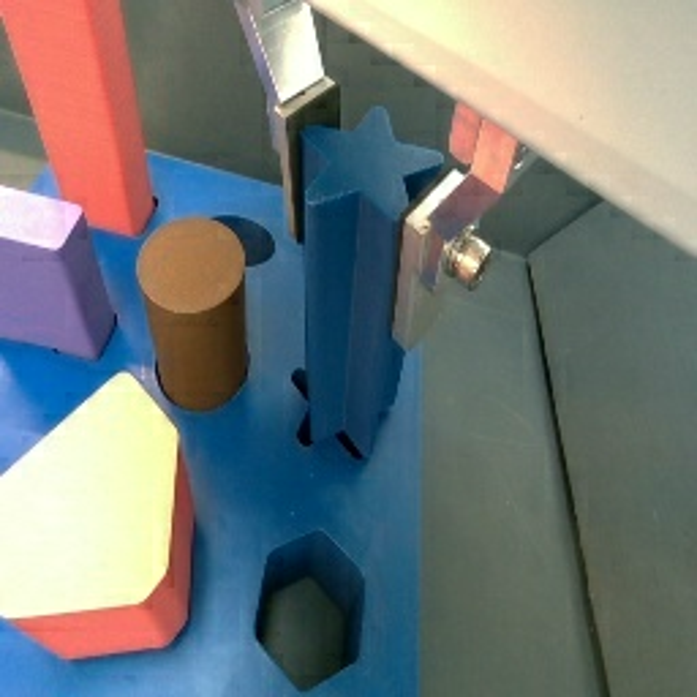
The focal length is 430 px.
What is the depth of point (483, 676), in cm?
20.4
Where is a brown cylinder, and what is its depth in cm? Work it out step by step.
Pixel: (189, 270)
Edges: (149, 315), (244, 312)
Size in pixels = √((244 − 149)² + (315 − 312)²) = 95 px
Physical size ≈ 3.6 cm
Depth = focal length × physical size ÷ size in pixels = 430 × 3.6 ÷ 95 = 16.3 cm
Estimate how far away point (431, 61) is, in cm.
7.7
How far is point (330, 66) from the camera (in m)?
0.31
